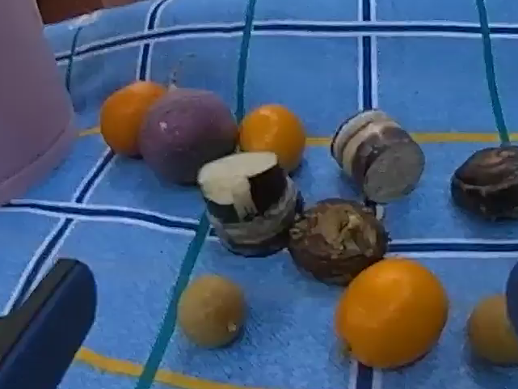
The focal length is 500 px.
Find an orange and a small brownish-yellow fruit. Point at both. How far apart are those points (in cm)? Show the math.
Orange: pixel (392, 315), depth ≈ 15.1 cm
Small brownish-yellow fruit: pixel (212, 307), depth ≈ 16.7 cm
Difference across the image ≈ 6.1 cm
Depth difference = 16.7 − 15.1 = 1.6 cm
Straight-line distance = √(difference across the image² + depth difference²) = √(6.1² + 1.6²) = 6.3 cm
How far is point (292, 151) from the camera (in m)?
0.256
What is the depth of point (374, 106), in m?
0.291
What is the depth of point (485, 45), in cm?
30.1
